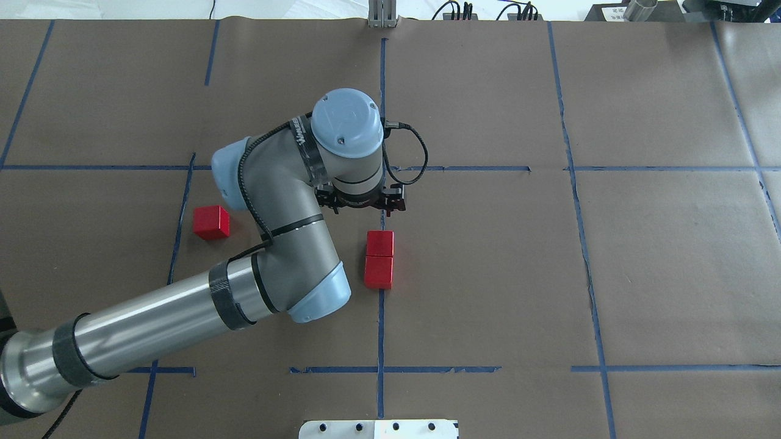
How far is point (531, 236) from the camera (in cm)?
85.1
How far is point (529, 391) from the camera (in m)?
0.74
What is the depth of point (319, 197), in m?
0.69
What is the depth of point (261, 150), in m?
0.47
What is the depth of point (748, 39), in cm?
102.8
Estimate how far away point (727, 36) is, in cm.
102.8
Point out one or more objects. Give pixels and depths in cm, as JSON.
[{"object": "aluminium profile post", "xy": [382, 13], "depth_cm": 99.3}]
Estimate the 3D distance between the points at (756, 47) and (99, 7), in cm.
170.1
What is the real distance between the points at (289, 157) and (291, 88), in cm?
56.5
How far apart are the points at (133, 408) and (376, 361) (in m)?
0.42
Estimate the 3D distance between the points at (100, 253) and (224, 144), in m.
0.32
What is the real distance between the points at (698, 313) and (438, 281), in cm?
48.5
